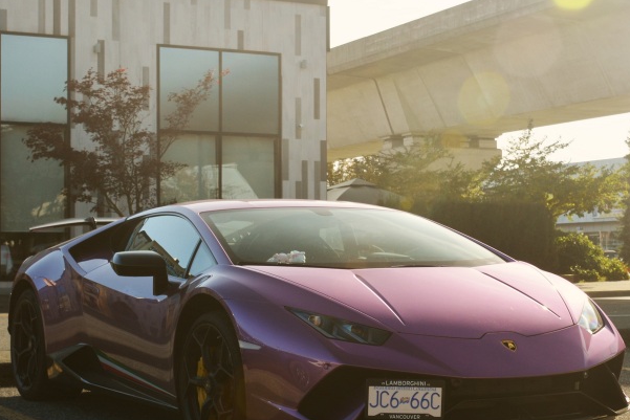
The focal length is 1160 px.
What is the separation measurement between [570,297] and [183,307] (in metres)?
1.76

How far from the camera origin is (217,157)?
85.2 ft

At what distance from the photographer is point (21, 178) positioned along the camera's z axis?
79.6 feet

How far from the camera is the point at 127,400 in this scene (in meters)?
6.96

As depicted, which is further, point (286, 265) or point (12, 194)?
point (12, 194)

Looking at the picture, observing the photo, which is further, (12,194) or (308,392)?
(12,194)

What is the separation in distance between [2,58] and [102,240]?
725 inches

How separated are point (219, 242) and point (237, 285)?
54 centimetres

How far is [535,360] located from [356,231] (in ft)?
5.13

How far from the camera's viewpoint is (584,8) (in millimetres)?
23866

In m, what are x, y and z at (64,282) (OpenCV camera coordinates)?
(-1.45, 0.42, 6.80)

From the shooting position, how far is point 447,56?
99.9 ft

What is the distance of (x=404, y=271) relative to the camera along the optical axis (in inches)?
206

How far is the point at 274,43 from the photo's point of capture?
1053 inches

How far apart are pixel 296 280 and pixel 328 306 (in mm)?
331

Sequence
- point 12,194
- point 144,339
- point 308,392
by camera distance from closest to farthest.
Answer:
point 308,392, point 144,339, point 12,194

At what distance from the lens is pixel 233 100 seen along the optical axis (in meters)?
26.2

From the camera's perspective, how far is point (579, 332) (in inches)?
188

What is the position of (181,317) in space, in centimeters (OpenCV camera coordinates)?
(-61, 50, 533)

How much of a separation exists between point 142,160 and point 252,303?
1913cm

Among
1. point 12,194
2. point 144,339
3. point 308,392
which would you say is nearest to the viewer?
point 308,392

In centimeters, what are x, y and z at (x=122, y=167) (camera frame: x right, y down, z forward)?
(-379, -84, 2308)

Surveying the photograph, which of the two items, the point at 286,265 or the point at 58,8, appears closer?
the point at 286,265
